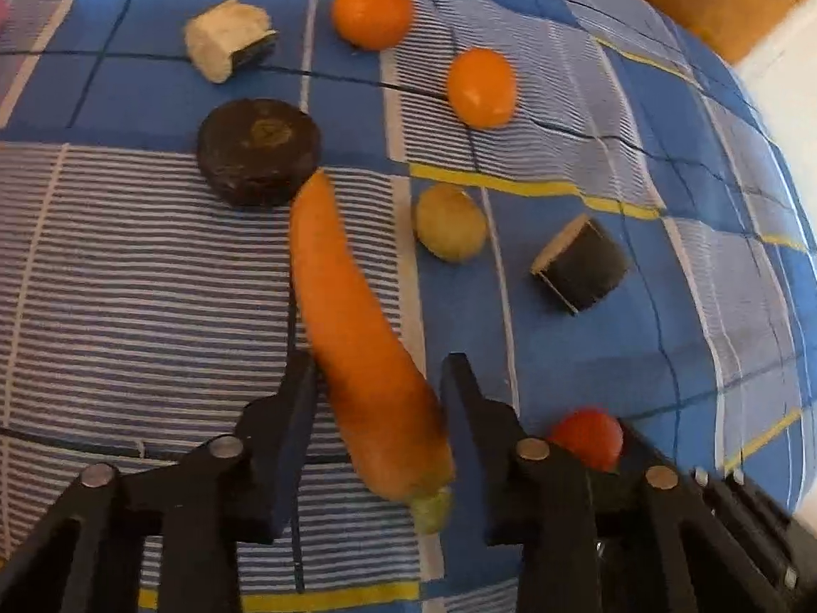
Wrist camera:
**Question:** What's the actual width across the small yellow-green fruit at (x=450, y=220)? Use a full sentence.
**Answer:** The width across the small yellow-green fruit at (x=450, y=220) works out to 2.9 centimeters.

**Question:** Depth of the carrot at (x=386, y=410) from the viewer? Use a full sentence.
**Answer:** From the lens, the carrot at (x=386, y=410) is about 11.1 centimeters away.

**Question:** If I'm looking through this camera, how far away is the small yellow-green fruit at (x=450, y=220)? Use a full sentence.
**Answer:** The depth at the small yellow-green fruit at (x=450, y=220) is 15.2 centimeters.

